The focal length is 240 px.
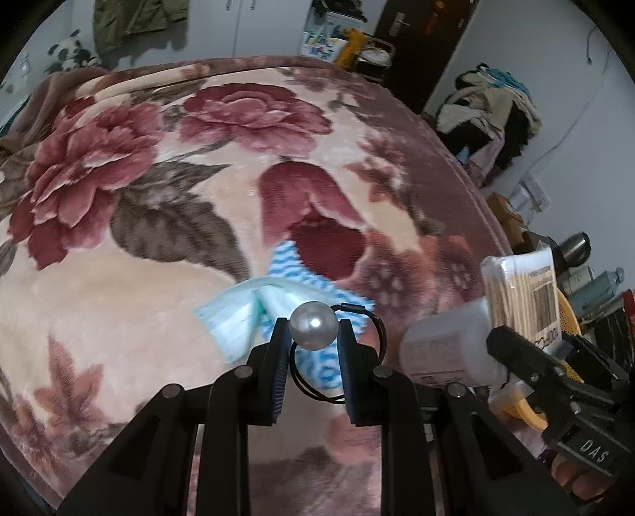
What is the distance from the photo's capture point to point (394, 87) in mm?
1689

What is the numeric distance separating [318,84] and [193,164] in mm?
611

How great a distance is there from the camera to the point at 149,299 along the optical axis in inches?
9.89

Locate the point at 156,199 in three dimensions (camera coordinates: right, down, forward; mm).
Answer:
(-272, -111, 342)

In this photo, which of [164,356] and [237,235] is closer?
[164,356]

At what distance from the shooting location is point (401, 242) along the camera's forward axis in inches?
15.15

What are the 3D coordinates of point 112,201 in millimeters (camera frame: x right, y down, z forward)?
(-384, -118, 327)

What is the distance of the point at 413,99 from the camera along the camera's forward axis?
1.863 metres

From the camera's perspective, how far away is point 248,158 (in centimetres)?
42.4

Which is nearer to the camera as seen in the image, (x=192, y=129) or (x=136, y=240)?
(x=136, y=240)

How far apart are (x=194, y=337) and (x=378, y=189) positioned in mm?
403

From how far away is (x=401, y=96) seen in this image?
5.919 ft

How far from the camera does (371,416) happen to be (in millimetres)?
66

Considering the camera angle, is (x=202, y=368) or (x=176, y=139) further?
(x=176, y=139)

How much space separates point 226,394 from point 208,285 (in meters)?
0.242

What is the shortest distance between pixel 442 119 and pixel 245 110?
4.316 ft

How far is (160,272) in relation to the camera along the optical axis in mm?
280
